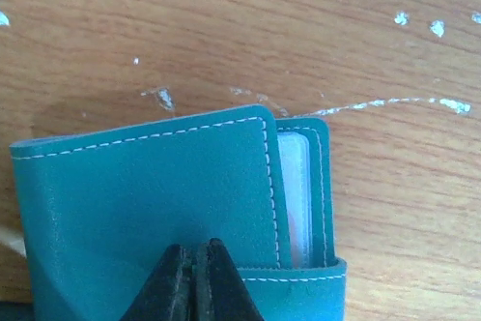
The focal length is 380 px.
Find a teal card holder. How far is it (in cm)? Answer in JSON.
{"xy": [109, 196], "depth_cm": 8.5}
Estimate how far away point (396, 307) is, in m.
0.119
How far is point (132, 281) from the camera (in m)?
0.088
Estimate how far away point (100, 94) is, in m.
0.097
